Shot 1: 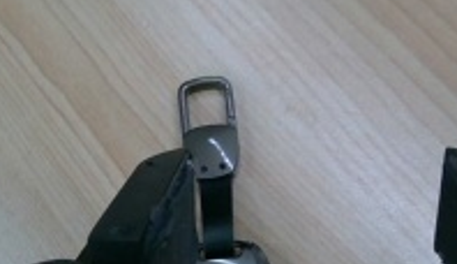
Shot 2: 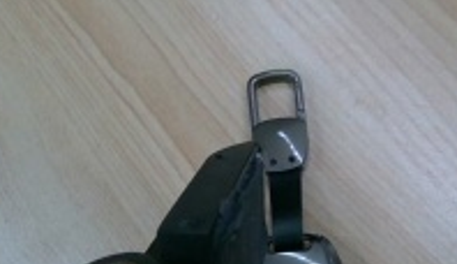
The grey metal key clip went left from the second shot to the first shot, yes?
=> yes
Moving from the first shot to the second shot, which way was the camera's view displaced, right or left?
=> left
